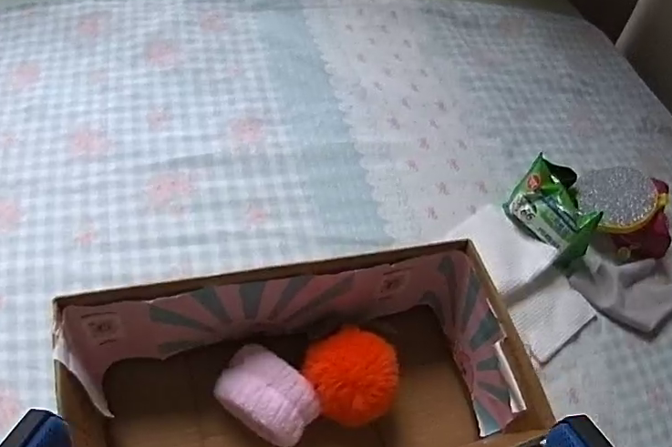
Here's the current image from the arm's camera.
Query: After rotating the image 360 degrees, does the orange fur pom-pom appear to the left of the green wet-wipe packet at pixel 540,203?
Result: Yes
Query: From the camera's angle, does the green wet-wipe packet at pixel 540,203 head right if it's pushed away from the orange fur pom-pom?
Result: Yes
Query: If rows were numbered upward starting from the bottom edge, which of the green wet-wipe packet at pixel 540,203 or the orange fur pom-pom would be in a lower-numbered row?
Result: The orange fur pom-pom
